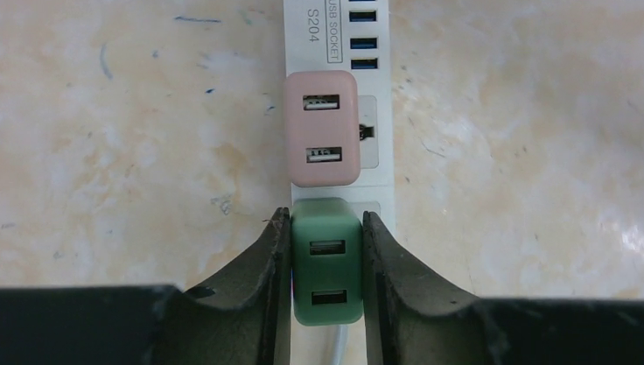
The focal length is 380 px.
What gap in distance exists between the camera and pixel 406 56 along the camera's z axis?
0.667ft

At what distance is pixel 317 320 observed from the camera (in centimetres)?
13.2

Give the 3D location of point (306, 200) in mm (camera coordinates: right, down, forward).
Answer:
(-6, 7, 150)

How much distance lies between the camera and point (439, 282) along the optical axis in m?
0.084

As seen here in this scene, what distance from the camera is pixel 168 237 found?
8.27 inches

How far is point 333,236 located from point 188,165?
11.3 cm

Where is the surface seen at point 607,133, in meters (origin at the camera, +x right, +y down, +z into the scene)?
(0.160, -0.027, 0.205)

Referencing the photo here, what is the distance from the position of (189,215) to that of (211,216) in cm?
1.2

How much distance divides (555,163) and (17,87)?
0.979 feet

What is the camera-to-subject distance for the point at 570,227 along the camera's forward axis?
0.685 feet

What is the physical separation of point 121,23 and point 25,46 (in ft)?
0.175

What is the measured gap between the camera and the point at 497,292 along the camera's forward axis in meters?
0.211

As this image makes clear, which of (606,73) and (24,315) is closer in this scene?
(24,315)

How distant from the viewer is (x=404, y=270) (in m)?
0.090

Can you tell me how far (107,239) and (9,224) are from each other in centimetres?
5.4

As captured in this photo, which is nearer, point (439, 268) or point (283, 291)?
point (283, 291)

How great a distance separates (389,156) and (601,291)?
0.499 ft

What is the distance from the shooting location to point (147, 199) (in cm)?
20.9

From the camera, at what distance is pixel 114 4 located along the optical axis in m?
0.202

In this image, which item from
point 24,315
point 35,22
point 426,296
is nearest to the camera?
point 24,315

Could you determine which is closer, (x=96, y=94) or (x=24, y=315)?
(x=24, y=315)

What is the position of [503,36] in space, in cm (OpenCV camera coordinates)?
(10.0, -8.0, 20.2)

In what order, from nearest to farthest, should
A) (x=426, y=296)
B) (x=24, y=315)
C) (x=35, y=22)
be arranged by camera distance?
1. (x=24, y=315)
2. (x=426, y=296)
3. (x=35, y=22)
